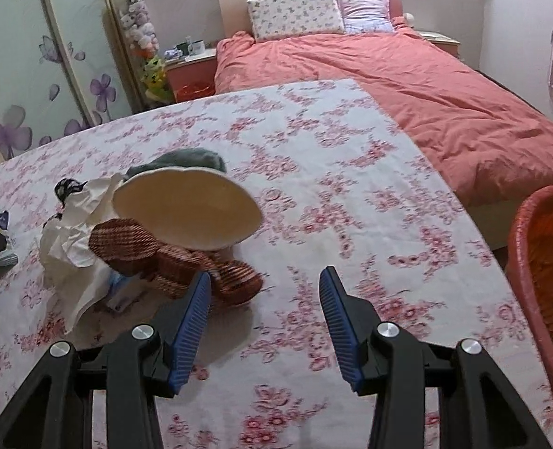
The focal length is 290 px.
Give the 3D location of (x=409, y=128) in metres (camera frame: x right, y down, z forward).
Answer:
(0.391, -0.274, 0.753)

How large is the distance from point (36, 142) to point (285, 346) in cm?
146.5

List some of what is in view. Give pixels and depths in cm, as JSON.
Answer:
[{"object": "tabletop", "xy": [362, 189], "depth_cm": 24.2}]

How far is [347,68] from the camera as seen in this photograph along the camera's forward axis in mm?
1185

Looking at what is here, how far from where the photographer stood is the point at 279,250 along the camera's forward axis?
207 millimetres

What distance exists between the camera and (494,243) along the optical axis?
0.698 m

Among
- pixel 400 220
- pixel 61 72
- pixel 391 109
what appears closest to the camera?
pixel 400 220

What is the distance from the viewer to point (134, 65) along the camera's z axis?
6.064ft

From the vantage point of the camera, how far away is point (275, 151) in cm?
29.4

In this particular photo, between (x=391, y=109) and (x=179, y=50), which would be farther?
(x=179, y=50)

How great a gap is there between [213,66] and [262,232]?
191.2 centimetres

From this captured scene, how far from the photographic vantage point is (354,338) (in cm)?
7.9

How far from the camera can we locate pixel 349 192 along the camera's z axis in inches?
9.47

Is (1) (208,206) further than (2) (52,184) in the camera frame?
No

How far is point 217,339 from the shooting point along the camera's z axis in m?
0.164

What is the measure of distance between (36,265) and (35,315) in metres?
0.063

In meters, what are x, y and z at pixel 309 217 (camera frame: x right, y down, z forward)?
(0.026, -0.005, 0.226)

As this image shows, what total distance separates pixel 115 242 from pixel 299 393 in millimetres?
127
